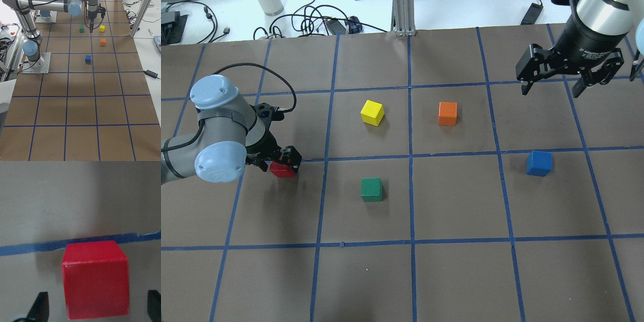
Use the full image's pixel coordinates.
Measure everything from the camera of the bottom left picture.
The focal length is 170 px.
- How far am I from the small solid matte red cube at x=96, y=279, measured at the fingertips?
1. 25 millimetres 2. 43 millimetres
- 2
